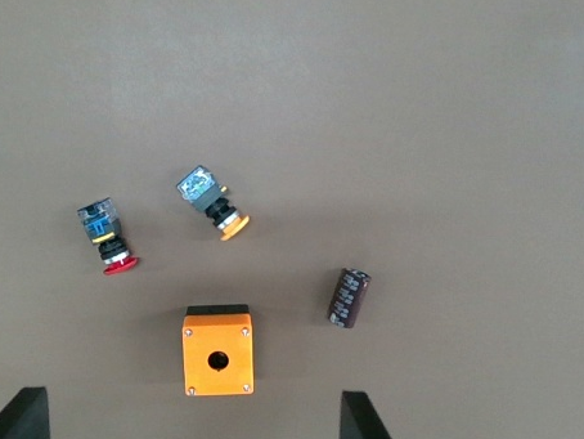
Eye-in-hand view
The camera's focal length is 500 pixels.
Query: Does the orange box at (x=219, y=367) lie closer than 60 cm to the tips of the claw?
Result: yes
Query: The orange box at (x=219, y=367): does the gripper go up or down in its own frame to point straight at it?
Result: down
